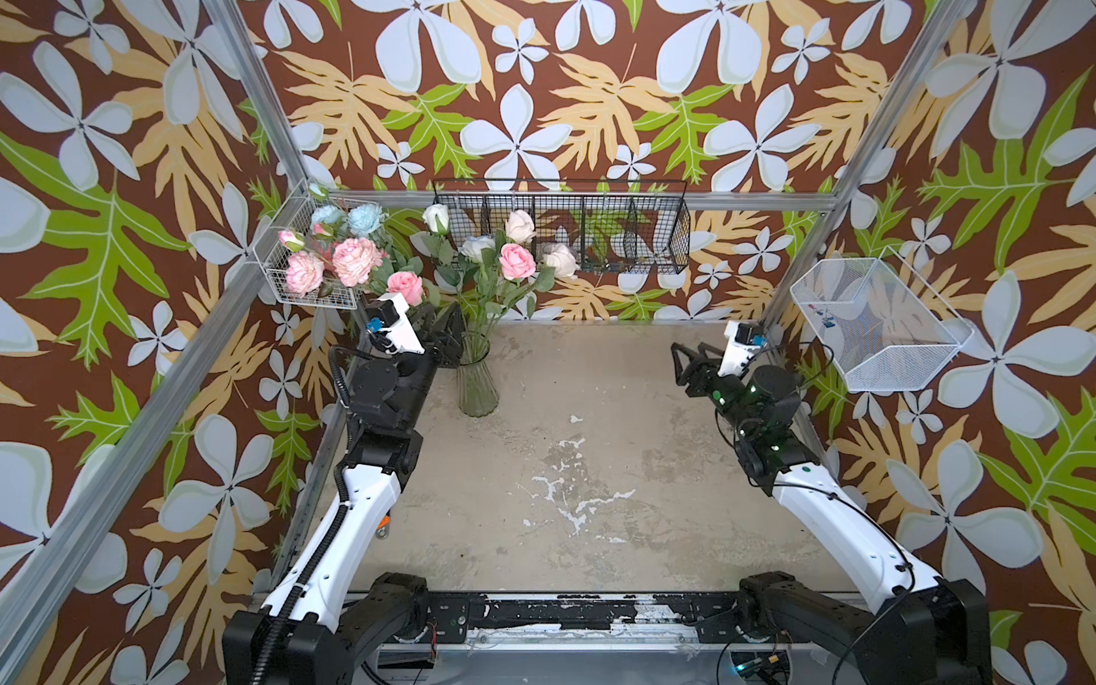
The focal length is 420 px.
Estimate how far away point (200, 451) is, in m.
0.654
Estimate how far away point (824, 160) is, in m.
0.904
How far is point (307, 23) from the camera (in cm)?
71.6
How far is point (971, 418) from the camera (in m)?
0.657
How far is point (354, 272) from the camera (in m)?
0.629
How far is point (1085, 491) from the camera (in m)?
0.508
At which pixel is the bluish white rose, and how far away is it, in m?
(472, 246), 0.817 m
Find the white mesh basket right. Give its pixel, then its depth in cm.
(882, 330), 83.4 cm
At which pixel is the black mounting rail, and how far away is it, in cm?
(439, 617), 75.4 cm
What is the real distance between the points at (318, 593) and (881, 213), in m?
1.139
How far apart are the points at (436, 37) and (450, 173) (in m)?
0.243
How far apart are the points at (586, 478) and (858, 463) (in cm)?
58.8
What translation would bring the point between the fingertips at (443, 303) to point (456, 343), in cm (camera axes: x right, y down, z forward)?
2.7, 6.6, -2.7
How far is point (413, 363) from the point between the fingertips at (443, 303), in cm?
12.2
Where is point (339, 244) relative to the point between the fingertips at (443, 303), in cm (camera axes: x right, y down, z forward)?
-15.3, -8.7, -3.0
